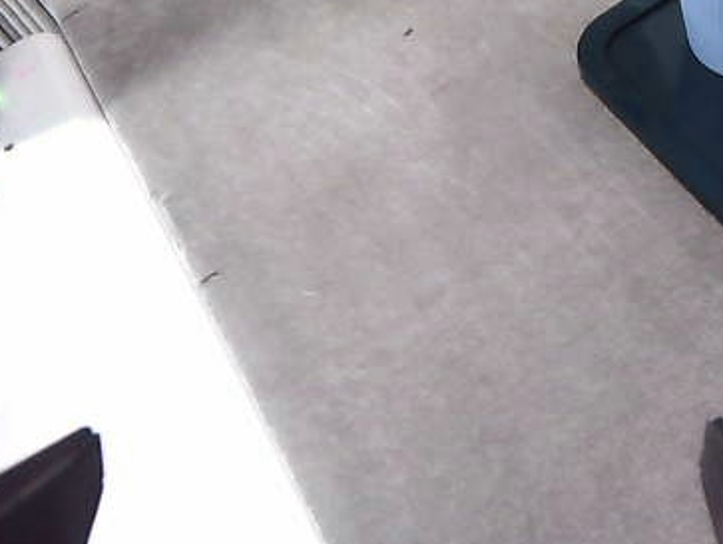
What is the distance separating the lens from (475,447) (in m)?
0.34

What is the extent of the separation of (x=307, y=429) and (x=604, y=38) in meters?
0.22

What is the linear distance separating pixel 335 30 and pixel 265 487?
0.772 feet

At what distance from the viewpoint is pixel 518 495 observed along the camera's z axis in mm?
322

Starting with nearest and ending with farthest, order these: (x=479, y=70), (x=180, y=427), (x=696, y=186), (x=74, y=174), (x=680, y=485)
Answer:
(x=680, y=485) → (x=696, y=186) → (x=180, y=427) → (x=479, y=70) → (x=74, y=174)

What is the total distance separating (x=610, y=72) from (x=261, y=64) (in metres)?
0.18

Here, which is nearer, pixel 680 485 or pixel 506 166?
pixel 680 485

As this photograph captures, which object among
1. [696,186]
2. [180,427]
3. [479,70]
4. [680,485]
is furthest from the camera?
[479,70]

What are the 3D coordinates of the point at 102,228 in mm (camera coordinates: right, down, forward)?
(-126, -22, 444)

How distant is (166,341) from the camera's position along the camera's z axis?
0.40 m

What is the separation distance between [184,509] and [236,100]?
20.6cm

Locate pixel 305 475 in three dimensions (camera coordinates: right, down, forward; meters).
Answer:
(-0.021, 0.078, 0.351)

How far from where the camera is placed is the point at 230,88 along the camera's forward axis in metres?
0.46

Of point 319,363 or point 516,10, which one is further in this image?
point 516,10

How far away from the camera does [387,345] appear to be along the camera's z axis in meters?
0.37

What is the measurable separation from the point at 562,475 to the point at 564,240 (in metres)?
0.10

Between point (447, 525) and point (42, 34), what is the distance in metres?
0.38

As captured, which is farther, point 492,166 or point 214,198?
point 214,198

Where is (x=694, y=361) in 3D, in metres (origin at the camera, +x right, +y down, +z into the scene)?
(0.122, 0.033, 0.325)

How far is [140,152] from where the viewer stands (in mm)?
461

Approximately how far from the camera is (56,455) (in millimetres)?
114

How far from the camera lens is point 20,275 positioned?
17.52 inches

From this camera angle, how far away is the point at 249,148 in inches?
17.31
